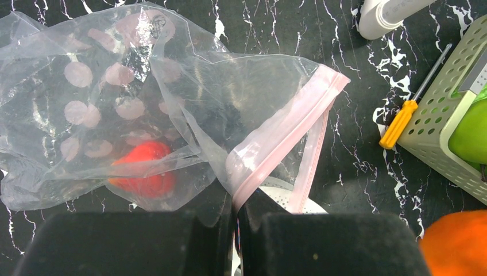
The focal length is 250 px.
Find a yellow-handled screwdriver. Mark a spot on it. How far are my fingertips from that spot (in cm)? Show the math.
Where the fingertips would meet: pixel (235, 170), depth ~ 14.9 cm
Yellow-handled screwdriver: pixel (401, 120), depth ~ 30.7 cm
Forward = object depth - fingertip depth = 30.7 - 14.9 = 15.8 cm
Right of the fingertips ~ 20.6 cm
Down from the fingertips ~ -4.3 cm
Distance = sqrt(forward**2 + right**2 + down**2) = sqrt(15.8**2 + 20.6**2 + (-4.3)**2) = 26.3 cm
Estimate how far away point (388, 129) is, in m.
0.312
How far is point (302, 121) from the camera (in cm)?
10.7
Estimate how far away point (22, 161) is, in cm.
29.3
